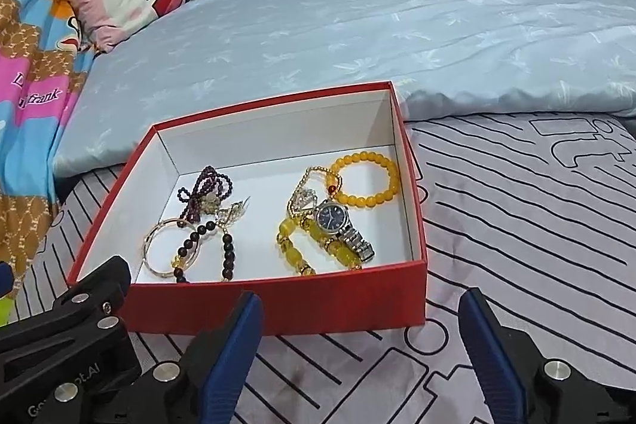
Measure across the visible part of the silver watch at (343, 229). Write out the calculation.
Actual size ≈ 5.5 cm
Endpoints: (319, 204), (372, 258)
Apparent size = √((372 - 319)² + (258 - 204)²) = 76 px
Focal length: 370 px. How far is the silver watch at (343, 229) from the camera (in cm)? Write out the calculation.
Distance from the camera = focal length · actual size / apparent size = 370 · 5.5 / 76 = 26.8 cm
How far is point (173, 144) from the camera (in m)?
0.325
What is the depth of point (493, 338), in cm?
8.7
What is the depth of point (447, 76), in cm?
35.0
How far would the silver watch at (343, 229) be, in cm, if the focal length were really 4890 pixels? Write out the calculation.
Distance from the camera = focal length · actual size / apparent size = 4890 · 5.5 / 76 = 353.9 cm
